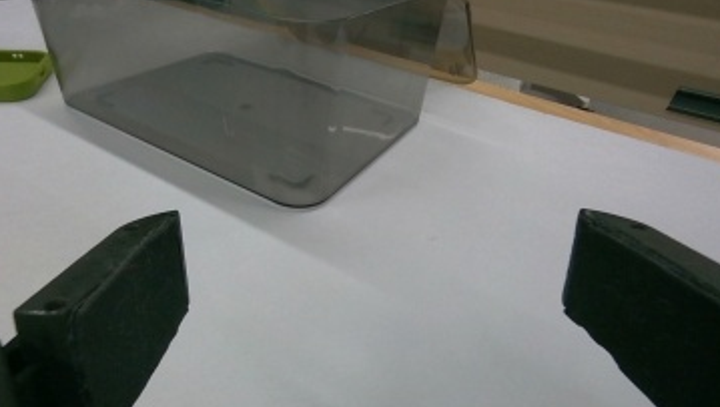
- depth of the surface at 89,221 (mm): 208
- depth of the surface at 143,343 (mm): 74
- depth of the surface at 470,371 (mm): 166
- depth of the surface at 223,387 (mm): 148
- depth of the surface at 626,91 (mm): 1262
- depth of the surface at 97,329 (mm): 62
